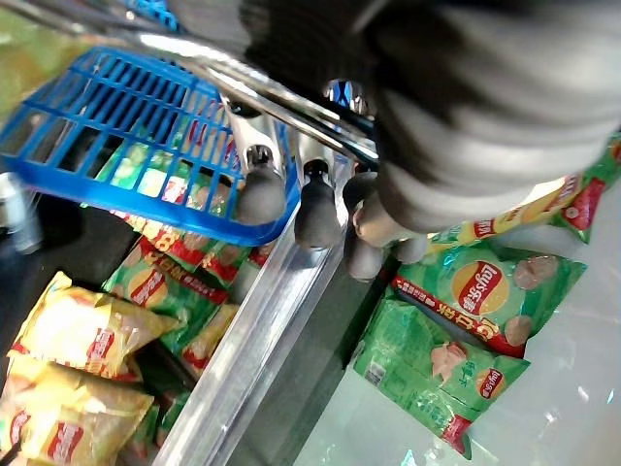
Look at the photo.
Guess how far the surface at column 202, row 329 is from the lens. Report lengths in centimetres. Format: JSON
Answer:
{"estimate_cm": 57.6}
Can you estimate how far the surface at column 46, row 282 is from the surface at column 528, row 44 (centimetres)? Format: JSON
Answer:
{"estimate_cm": 64.2}
distance camera the surface at column 210, row 434
Report lengths in centimetres. Format: JSON
Answer:
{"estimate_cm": 28.3}
quick q: the surface at column 528, row 44 farther from cam than the surface at column 122, row 371? Format: JSON
Answer:
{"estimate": false}
Tell me the distance from the viewpoint to the surface at column 54, row 441. Report lengths in centimetres. Format: JSON
Answer:
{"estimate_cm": 43.7}
What's the camera's distance to the surface at column 46, row 282 (centimetres)? Format: JSON
Answer:
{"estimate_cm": 48.2}
